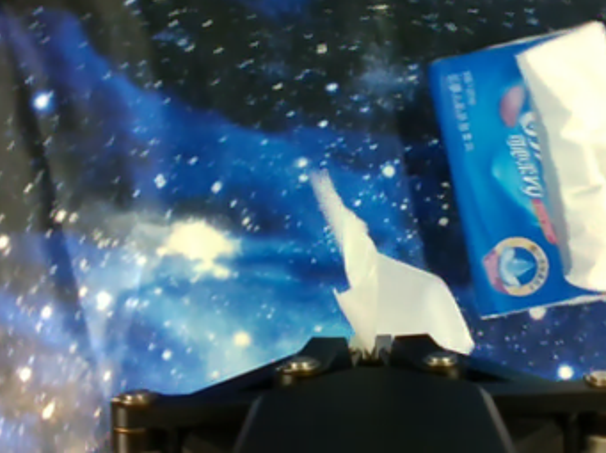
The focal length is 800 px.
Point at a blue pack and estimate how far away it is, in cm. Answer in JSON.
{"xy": [486, 116], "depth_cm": 41.1}
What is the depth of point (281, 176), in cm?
46.8
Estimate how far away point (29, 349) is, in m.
0.483
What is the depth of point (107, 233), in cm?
47.5
